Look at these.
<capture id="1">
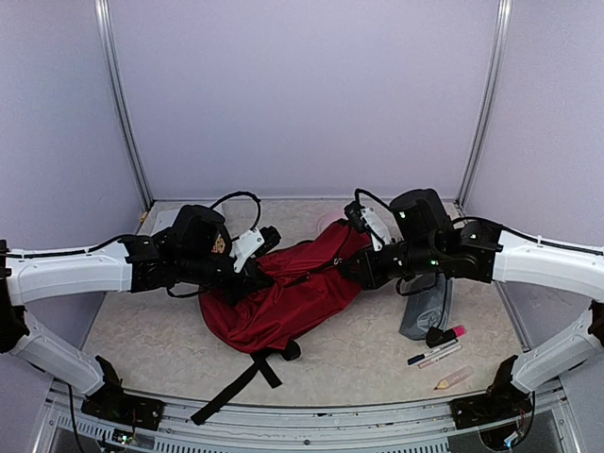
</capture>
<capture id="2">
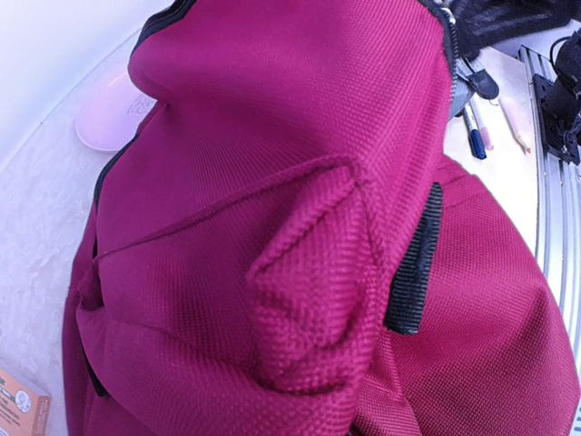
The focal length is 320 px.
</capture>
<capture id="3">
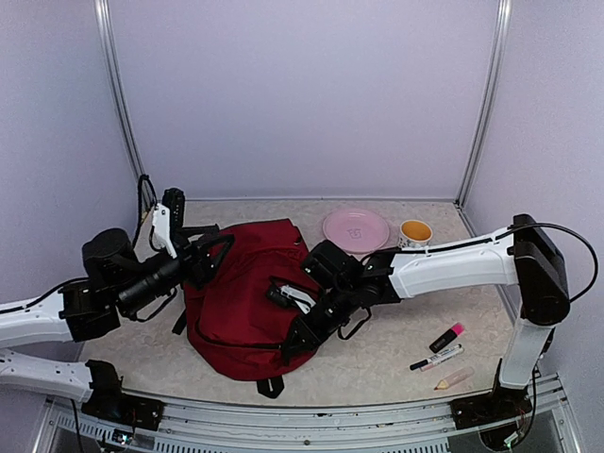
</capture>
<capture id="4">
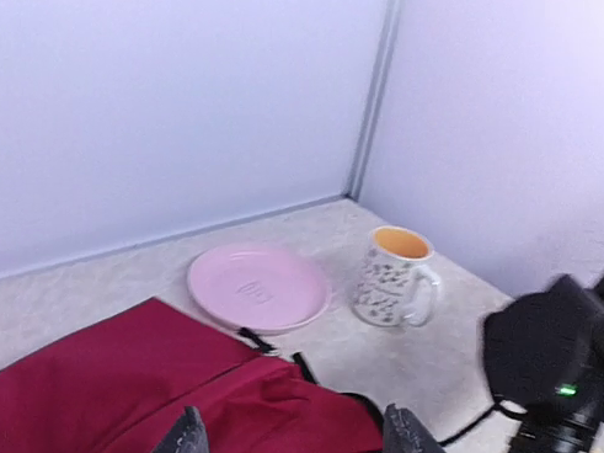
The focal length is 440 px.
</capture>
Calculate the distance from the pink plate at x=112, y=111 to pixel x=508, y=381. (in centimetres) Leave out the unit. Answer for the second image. 48.4
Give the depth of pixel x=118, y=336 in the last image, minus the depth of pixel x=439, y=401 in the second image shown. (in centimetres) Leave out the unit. 21.9
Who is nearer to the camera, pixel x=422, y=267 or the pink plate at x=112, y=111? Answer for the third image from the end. pixel x=422, y=267
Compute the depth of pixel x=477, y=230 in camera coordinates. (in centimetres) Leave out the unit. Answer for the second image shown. 10.7
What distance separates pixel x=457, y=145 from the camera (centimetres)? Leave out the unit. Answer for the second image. 34.5
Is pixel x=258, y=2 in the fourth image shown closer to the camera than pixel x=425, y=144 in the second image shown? no
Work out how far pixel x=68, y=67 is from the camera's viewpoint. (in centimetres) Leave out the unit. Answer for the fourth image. 48.5
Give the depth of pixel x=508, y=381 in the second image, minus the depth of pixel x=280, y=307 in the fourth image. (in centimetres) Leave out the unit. -51.0
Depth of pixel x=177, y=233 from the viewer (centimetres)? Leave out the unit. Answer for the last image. 74.0
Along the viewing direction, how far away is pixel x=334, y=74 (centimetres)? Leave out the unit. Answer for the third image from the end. 7.4
